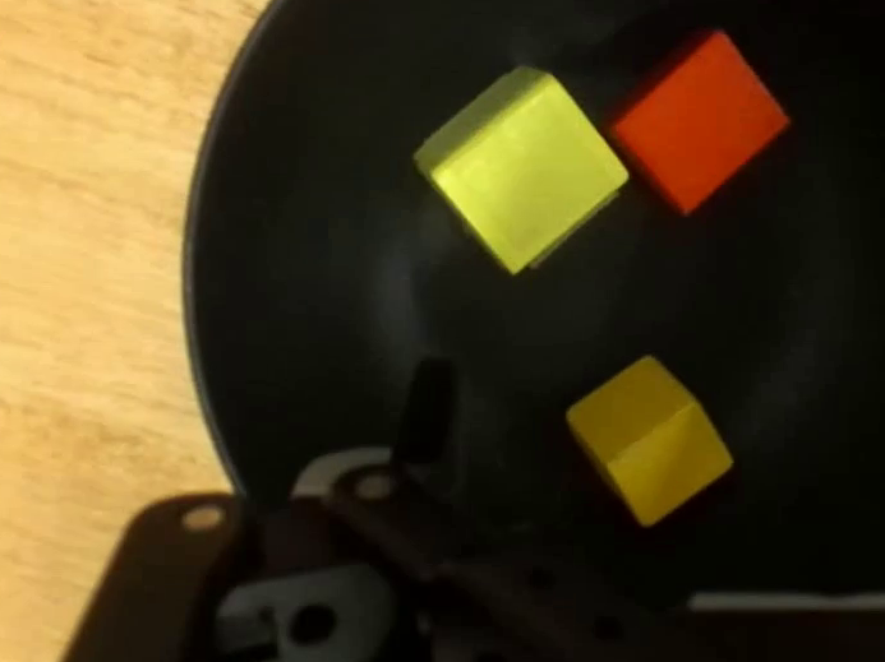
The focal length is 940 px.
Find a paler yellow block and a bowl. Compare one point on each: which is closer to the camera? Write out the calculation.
Paler yellow block: pixel (526, 175), depth ≈ 19.9 cm
Bowl: pixel (884, 248), depth ≈ 22.7 cm
Depths: 19.9 < 22.7
Closer to the camera: paler yellow block
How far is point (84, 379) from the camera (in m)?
0.225
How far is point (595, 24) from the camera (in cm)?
21.8
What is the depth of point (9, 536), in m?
0.228
